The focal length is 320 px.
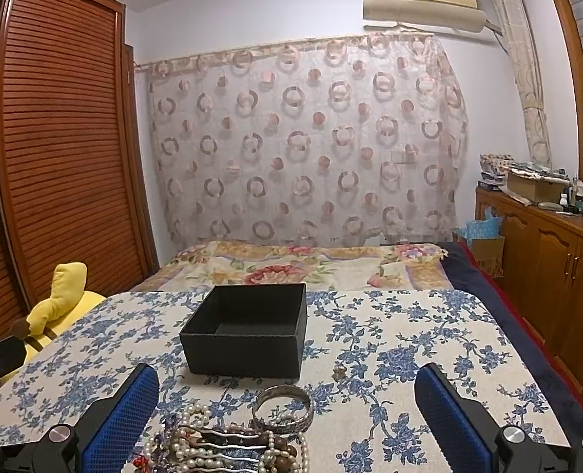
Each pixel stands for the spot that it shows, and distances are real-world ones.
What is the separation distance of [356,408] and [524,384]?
0.194 meters

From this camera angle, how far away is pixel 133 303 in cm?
52.4

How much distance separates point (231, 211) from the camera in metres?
2.331

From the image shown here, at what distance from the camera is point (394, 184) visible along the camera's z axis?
2.128 m

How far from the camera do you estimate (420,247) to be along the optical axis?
1.472m

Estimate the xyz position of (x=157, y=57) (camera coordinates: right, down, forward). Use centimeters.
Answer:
(-104.9, -148.0, 208.8)

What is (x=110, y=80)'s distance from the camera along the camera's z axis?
1151 millimetres

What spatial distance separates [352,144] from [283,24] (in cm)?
104.5

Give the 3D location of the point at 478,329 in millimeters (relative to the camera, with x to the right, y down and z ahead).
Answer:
(253, 117, 360)

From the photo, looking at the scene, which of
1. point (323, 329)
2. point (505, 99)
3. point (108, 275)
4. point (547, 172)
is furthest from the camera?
point (505, 99)

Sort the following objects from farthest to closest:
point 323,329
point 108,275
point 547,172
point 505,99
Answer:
1. point 505,99
2. point 547,172
3. point 108,275
4. point 323,329

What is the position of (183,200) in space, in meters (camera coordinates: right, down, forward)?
(-0.830, -0.293, 2.348)

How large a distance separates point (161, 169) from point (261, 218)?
892 mm

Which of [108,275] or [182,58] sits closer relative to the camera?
[108,275]

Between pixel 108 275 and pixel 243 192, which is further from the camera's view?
pixel 243 192

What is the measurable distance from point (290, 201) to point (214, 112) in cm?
86.9

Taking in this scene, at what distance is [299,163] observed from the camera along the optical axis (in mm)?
2188

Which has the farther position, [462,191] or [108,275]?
[462,191]

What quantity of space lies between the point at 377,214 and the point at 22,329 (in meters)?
2.129

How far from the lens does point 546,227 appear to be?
1.208 meters

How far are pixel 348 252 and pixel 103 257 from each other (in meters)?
1.117

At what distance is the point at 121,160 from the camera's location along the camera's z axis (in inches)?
50.83

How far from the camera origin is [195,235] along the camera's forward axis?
2.415 metres
